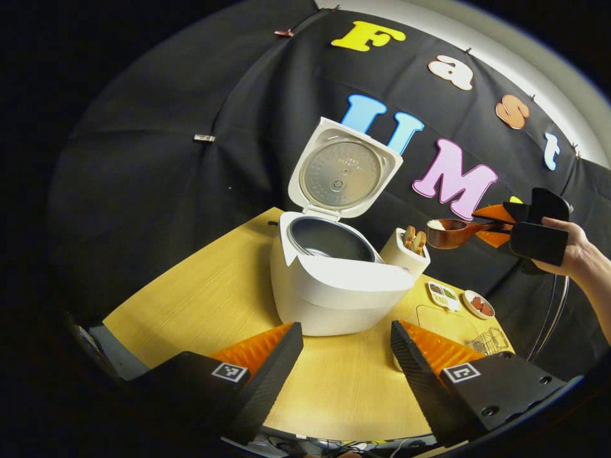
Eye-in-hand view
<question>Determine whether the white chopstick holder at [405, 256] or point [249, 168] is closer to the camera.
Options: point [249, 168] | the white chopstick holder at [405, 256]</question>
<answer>the white chopstick holder at [405, 256]</answer>
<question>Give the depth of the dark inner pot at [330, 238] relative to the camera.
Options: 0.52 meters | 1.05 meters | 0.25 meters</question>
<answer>0.52 meters</answer>
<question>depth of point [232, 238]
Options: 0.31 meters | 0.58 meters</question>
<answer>0.58 meters</answer>
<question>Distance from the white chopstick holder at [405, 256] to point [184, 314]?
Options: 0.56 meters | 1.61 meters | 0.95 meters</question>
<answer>0.56 meters</answer>
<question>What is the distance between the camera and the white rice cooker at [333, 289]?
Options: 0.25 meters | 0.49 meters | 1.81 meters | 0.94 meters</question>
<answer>0.25 meters</answer>
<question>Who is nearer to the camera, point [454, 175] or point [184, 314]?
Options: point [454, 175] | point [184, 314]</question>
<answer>point [184, 314]</answer>
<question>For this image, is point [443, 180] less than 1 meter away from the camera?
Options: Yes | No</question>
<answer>Yes</answer>
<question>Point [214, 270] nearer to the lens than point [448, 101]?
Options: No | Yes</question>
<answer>Yes</answer>
